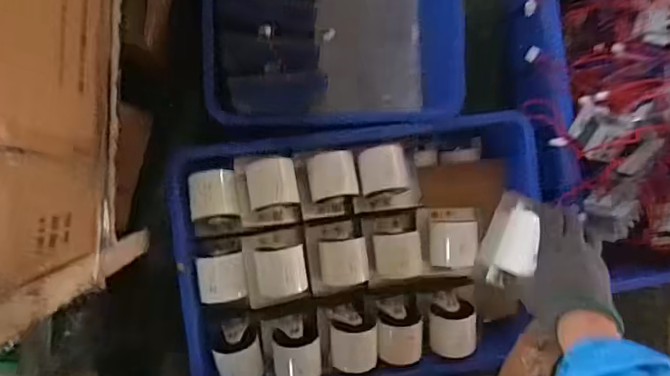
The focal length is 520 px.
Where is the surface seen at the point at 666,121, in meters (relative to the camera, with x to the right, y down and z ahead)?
(0.491, -0.098, 0.773)

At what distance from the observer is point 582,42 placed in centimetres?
96.2

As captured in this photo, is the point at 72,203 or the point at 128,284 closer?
the point at 72,203

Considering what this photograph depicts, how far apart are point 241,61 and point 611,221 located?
0.657 meters

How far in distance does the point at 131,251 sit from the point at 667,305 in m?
1.123

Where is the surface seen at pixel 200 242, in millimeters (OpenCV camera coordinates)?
(-219, 89, 852)

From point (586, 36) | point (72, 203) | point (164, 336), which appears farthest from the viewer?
point (164, 336)

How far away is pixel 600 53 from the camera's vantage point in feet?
3.131

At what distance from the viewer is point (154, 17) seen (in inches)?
30.18

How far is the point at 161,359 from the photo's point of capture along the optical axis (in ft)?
3.513

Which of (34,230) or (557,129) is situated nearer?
(34,230)

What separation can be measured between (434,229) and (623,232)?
0.309 metres

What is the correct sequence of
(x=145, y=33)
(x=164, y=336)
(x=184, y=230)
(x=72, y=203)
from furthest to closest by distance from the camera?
1. (x=164, y=336)
2. (x=184, y=230)
3. (x=145, y=33)
4. (x=72, y=203)

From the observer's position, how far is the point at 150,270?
1072mm

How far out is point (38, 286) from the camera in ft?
1.514

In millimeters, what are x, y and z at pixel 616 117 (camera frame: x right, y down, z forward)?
(444, -112, 825)

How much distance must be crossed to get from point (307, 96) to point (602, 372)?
582 mm

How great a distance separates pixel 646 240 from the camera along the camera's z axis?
86.0 centimetres

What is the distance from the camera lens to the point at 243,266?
86.5 cm

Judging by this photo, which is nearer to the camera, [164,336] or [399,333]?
[399,333]

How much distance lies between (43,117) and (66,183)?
8.3 cm

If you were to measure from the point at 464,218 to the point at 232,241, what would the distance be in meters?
0.390

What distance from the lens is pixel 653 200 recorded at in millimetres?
842
